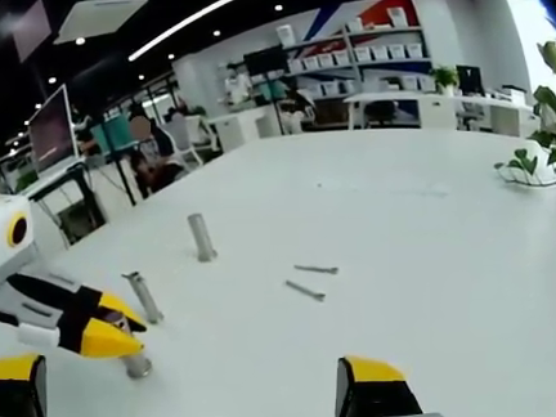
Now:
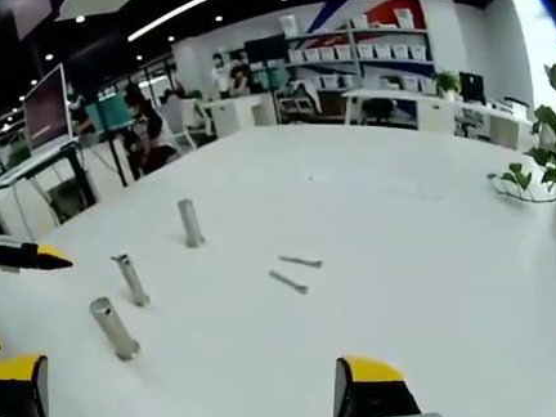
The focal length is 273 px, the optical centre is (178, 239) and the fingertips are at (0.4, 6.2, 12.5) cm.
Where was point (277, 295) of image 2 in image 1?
[293, 305]
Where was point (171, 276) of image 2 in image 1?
[185, 291]
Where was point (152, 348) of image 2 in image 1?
[165, 364]
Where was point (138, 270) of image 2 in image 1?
[150, 288]
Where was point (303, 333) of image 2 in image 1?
[320, 342]
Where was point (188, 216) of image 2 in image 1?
[199, 231]
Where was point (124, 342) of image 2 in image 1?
[136, 361]
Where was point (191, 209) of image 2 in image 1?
[201, 223]
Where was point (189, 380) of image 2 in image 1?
[204, 395]
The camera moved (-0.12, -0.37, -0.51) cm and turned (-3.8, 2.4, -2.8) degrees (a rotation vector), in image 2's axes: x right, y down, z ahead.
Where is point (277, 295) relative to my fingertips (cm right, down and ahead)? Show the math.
Same point in image 1: (293, 305)
Lens distortion: too large to triangulate
Depth by eye ≈ 25.5 cm
Right of the camera ≈ 9.8 cm
Down from the camera ≈ 5.6 cm
Offset = (right, down, depth) - fingertips = (9.8, 5.6, 25.5) - (0.4, 6.2, 12.5) = (9.4, -0.6, 13.0) cm
Would closing now pinch that exact spot? no
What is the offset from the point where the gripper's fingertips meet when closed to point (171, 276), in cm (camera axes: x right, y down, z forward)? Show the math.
Same point in image 1: (185, 291)
Lens distortion: small
With the camera's turn undone = (185, 291) rotated by (3.8, -2.4, 2.8) degrees = (171, 272)
Shift in y = 272 - 276 = -4 px, too small to triangulate
Depth by eye ≈ 33.4 cm
Right of the camera = (x - centre x) × depth / focal length = (171 - 178) × 33.4 / 273 = -0.9 cm
Down from the camera = (y - centre y) × depth / focal length = (276 - 239) × 33.4 / 273 = 4.5 cm
Offset = (right, down, depth) - fingertips = (-0.9, 4.5, 33.4) - (0.4, 6.2, 12.5) = (-1.3, -1.7, 20.9) cm
Would closing now pinch that exact spot? no
